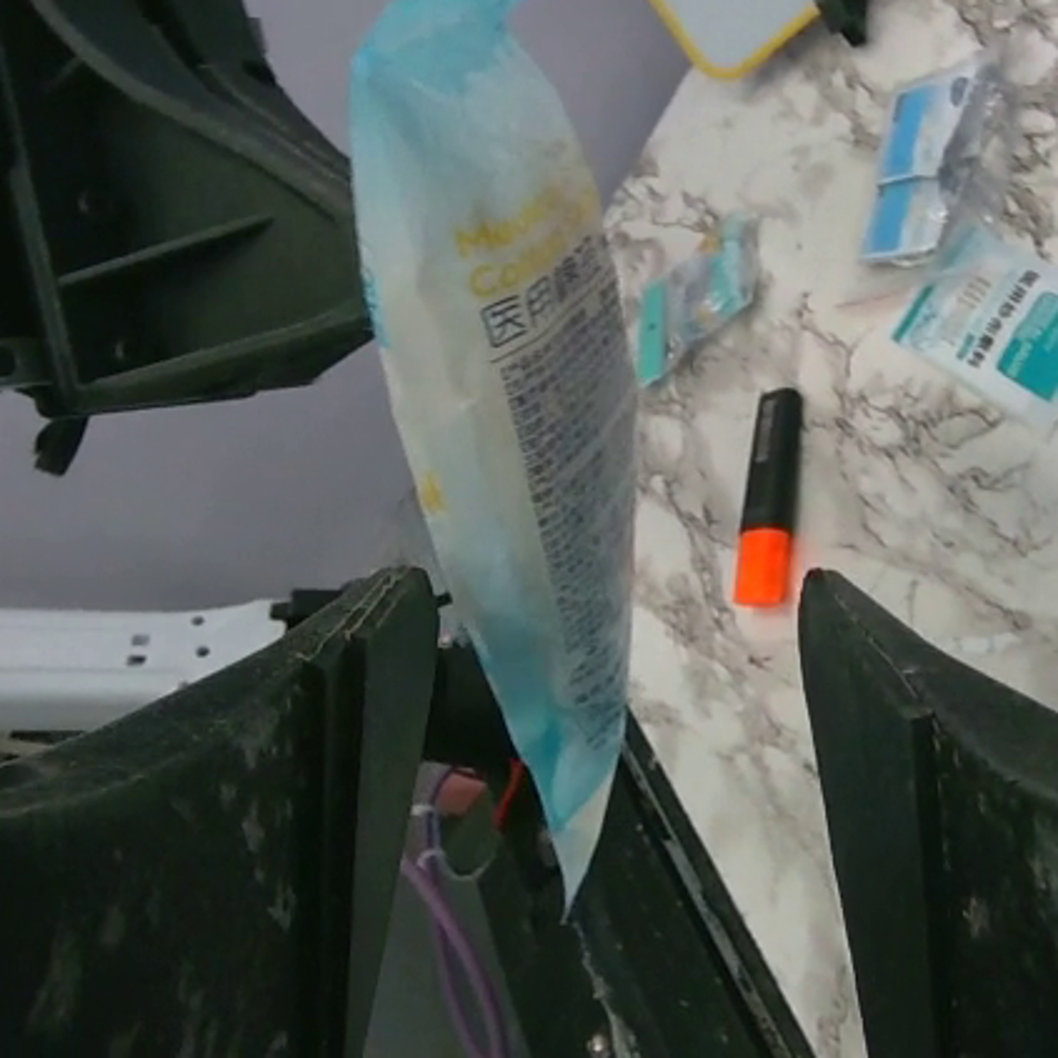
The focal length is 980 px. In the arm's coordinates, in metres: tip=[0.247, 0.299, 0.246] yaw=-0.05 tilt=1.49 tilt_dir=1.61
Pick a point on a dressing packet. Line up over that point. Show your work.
Dressing packet: pixel (483, 256)
Spot straight below the gripper: (612, 593)
Gap right in the image ≈ 0.023 m (measured parallel to the ground, though from here the point appears left of the landing spot)
Gap up in the image ≈ 0.027 m
Image right, in the arm's axes = (cos(yaw), sin(yaw)) = (cos(-0.05), sin(-0.05)) = (0.999, -0.050)
Image up, in the arm's axes = (-sin(yaw), cos(yaw)) = (0.050, 0.999)
Move = gap right × image right + gap up × image up = 0.023 × (0.999, -0.050) + 0.027 × (0.050, 0.999) = (0.024, 0.026) m
New position = tip + move = (0.247, 0.299) + (0.024, 0.026) = (0.271, 0.325) m
Distance to move = √(0.024² + 0.026²) = 0.035 m
Lined up before the move (within 0.02 m)? 0.035 ≥ 0.02, so no
